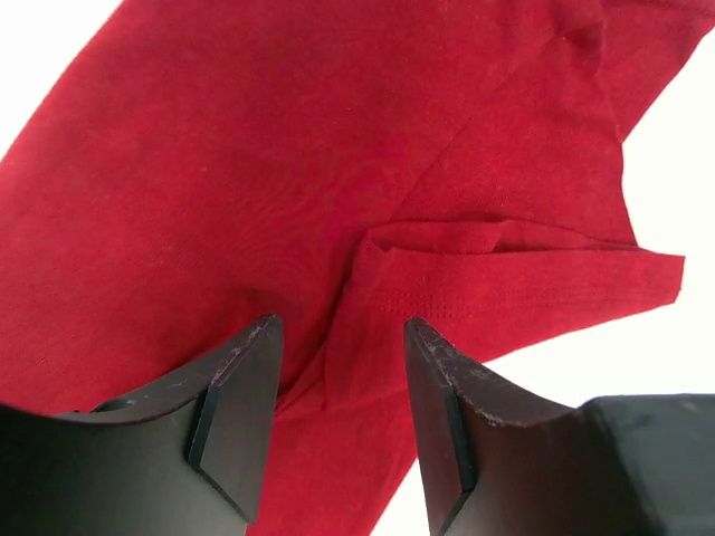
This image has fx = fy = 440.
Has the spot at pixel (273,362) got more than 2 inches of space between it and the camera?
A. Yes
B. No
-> A
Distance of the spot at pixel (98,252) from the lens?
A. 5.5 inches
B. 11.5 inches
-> A
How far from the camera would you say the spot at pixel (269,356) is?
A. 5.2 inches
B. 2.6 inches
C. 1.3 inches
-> A
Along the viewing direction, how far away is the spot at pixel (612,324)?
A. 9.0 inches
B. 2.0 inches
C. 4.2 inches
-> A
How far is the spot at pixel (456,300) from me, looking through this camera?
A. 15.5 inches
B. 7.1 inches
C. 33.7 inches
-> B
